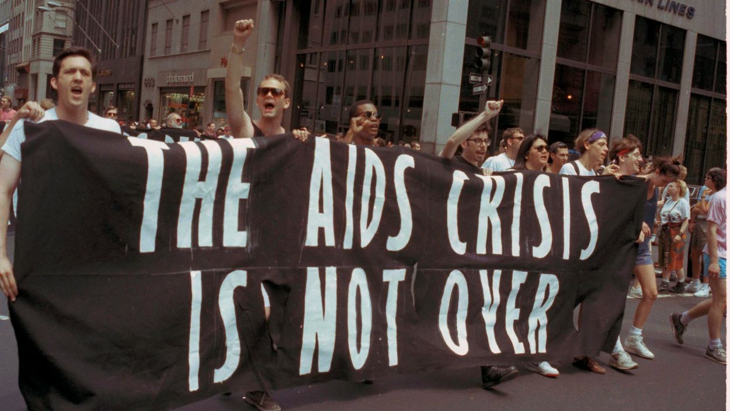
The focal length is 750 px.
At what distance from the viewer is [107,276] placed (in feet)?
12.0

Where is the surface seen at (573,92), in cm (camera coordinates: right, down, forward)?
(588, -318, 2125)

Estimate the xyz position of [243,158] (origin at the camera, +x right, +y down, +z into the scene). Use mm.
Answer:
(-672, -258, 4148)

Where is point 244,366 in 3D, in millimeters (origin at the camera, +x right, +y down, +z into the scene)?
(-669, 899, 4195)

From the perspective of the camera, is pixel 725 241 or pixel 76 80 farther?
pixel 725 241

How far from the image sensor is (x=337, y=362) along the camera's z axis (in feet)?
14.9

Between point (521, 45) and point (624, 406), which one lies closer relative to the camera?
point (624, 406)

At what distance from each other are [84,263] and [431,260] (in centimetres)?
227

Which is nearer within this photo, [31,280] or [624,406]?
[31,280]

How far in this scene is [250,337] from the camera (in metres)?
4.20

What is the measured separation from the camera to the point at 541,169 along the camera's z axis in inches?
231

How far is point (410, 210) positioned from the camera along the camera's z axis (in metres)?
4.89

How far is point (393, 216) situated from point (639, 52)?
20032 mm

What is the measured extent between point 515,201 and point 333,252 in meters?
1.57

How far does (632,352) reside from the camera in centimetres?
645

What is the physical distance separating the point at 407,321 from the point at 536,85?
646 inches

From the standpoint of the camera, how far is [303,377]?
4.39 meters

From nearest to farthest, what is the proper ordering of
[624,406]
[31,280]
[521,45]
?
1. [31,280]
2. [624,406]
3. [521,45]

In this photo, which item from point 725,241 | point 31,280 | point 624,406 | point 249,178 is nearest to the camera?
point 31,280

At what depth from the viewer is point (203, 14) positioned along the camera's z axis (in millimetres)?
31188

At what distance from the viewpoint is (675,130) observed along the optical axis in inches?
945

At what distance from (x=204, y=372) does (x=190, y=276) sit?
0.52 m

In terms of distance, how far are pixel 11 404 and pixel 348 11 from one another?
1962 cm
